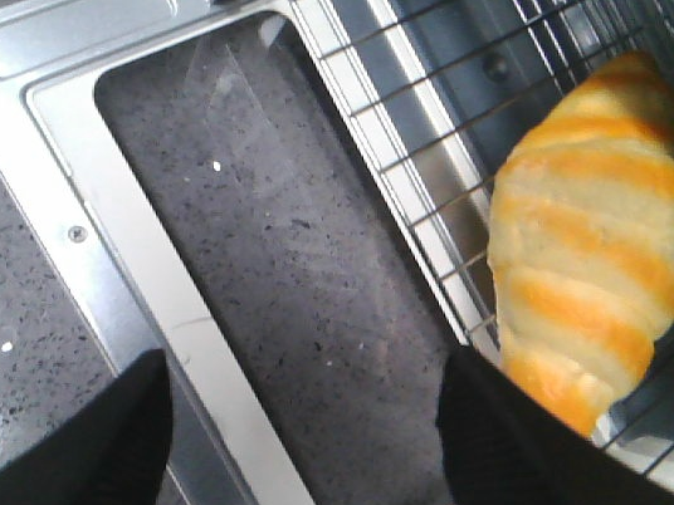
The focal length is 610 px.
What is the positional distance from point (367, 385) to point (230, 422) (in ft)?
0.267

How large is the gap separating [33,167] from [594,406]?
0.679 feet

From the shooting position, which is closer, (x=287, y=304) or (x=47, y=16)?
(x=47, y=16)

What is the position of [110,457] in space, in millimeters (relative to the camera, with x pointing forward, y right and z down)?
(81, -30, 27)

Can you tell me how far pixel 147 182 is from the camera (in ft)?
0.848

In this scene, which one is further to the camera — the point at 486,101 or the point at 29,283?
the point at 486,101

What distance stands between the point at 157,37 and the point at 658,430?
0.271 meters

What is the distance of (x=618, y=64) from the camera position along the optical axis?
0.775 feet

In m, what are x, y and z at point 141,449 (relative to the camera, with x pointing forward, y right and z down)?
(0.094, -0.029, 0.030)

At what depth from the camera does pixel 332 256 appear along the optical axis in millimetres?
290

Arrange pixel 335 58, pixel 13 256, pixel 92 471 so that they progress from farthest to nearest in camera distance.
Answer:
1. pixel 335 58
2. pixel 13 256
3. pixel 92 471

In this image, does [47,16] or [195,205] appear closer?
[47,16]

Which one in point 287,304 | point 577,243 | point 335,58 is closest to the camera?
point 577,243

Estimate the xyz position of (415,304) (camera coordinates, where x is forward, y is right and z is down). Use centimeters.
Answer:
(30.6, 3.9, 2.6)

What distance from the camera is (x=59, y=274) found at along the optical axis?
20.8cm

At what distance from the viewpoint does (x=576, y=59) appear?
31.6 cm

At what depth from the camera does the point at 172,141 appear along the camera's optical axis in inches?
10.40

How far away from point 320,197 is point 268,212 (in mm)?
27

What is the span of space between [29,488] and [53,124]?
170mm

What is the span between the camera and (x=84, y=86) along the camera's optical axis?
8.59 inches

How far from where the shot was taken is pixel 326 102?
297mm

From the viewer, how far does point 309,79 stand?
294 millimetres

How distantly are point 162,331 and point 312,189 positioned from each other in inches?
4.05
